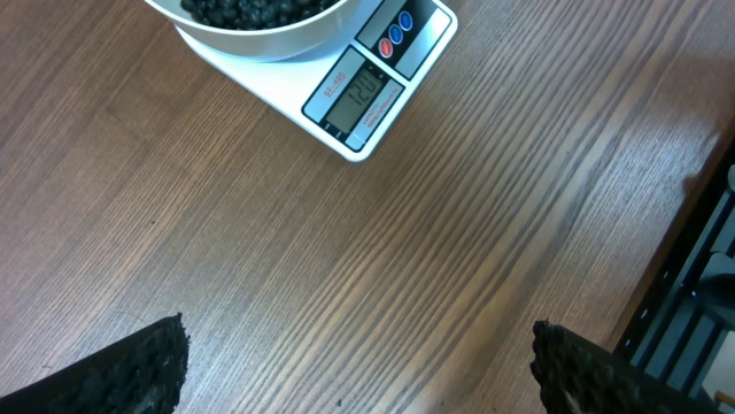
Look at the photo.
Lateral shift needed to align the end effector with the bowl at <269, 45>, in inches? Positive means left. 2.3
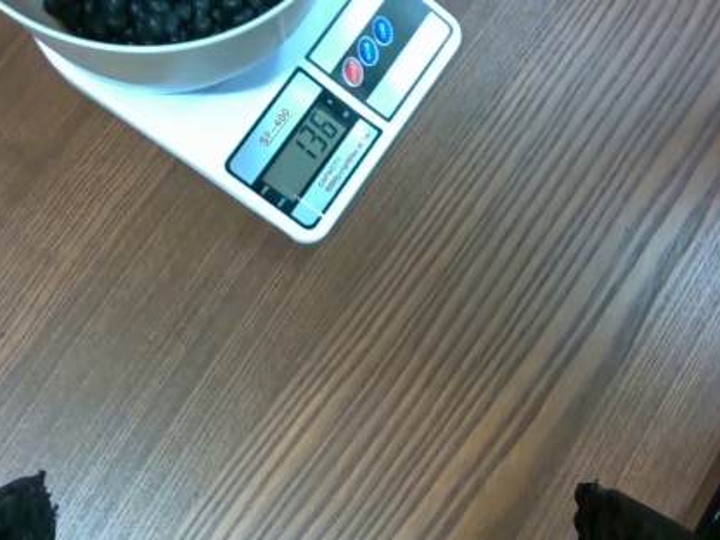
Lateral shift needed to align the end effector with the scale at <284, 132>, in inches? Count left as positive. 0.9
